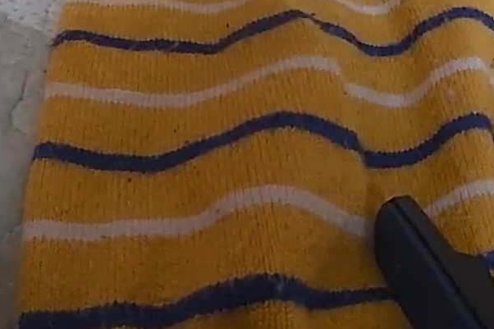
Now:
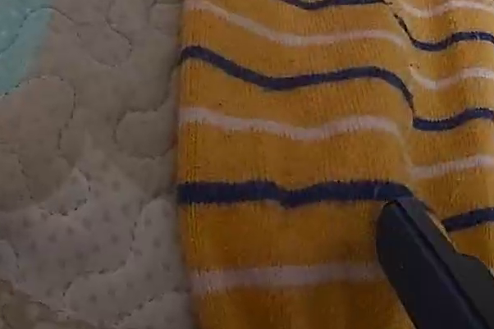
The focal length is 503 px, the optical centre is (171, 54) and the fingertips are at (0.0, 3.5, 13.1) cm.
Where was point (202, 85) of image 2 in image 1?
[45, 192]
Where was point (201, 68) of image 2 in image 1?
[47, 170]
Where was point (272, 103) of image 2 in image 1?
[144, 193]
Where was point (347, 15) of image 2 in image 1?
[256, 47]
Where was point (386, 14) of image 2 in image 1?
[307, 31]
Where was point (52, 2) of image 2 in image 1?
out of view
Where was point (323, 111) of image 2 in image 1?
[211, 188]
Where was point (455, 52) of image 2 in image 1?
[421, 50]
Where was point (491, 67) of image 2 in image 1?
[472, 52]
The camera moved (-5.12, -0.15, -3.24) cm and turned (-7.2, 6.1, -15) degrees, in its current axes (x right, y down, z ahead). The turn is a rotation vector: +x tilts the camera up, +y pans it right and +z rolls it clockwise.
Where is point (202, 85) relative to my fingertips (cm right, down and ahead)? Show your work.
Match in image 1: (45, 192)
Lens distortion: small
Corrected for the turn = (45, 192) rotated by (7.2, -6.1, 15) degrees = (-34, 86)
Disparity in x = -34 - 202 = -236 px
Pixels from centre = -34 - 171 = -205 px
Depth = (focal length * move right - pixels from centre * move ahead) / disparity = (503 * (-5.12) - (-205) * (-3.24)) / (-236) = (-2575.36 - 664.2) / (-236) = -3239.56 / (-236) = 13.7 cm
Right of the camera = (x - centre x) * depth / focal length = (202 - 171) * 13.7 / 503 = 0.8 cm
Down from the camera = (y - centre y) * depth / focal length = (85 - 54) * 13.7 / 503 = 0.8 cm
From the fingertips = (right, down, depth) - fingertips = (0.8, 0.8, 13.7) - (0.0, 3.5, 13.1) = (0.8, -2.7, 0.6) cm
Between the fingers? no
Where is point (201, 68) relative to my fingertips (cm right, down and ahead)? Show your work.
Match in image 1: (47, 170)
Lens distortion: small
Corrected for the turn = (47, 170) rotated by (7.2, -6.1, 15) degrees = (-27, 65)
Disparity in x = -27 - 201 = -228 px
Pixels from centre = -27 - 171 = -198 px
Depth = (focal length * move right - pixels from centre * move ahead) / disparity = (503 * (-5.12) - (-198) * (-3.24)) / (-228) = (-2575.36 - 641.52) / (-228) = -3216.88 / (-228) = 14.1 cm
Right of the camera = (x - centre x) * depth / focal length = (201 - 171) * 14.1 / 503 = 0.8 cm
Down from the camera = (y - centre y) * depth / focal length = (68 - 54) * 14.1 / 503 = 0.4 cm
From the fingertips = (right, down, depth) - fingertips = (0.8, 0.4, 14.1) - (0.0, 3.5, 13.1) = (0.8, -3.1, 1.0) cm
Between the fingers? no
